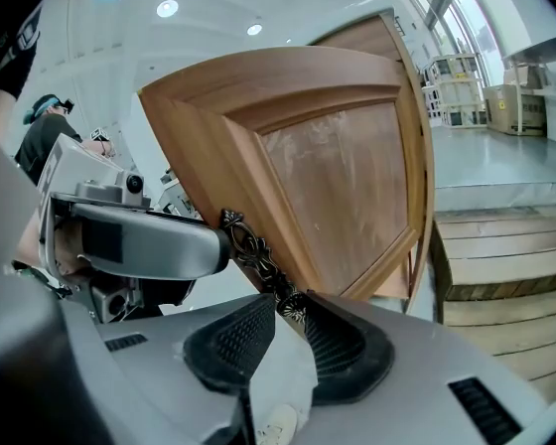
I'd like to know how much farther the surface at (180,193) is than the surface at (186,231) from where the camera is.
about 902mm
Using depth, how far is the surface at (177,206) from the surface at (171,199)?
about 65mm
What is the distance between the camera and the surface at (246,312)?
about 77mm
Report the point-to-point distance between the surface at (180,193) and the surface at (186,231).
about 1136mm
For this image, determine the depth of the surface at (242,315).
about 73mm
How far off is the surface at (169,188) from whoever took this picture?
about 907mm
